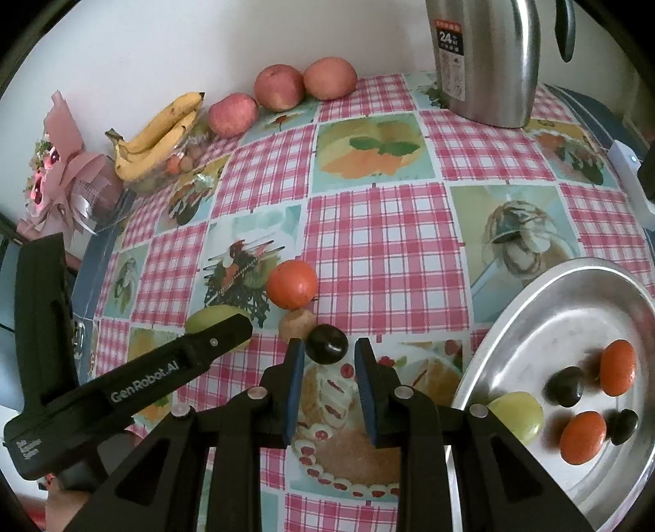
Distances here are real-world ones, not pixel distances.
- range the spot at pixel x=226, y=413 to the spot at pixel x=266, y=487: 5 in
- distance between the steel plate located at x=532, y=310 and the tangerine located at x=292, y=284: 6 in
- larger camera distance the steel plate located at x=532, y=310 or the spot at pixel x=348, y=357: the spot at pixel x=348, y=357
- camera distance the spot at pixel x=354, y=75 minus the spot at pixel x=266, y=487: 4 in
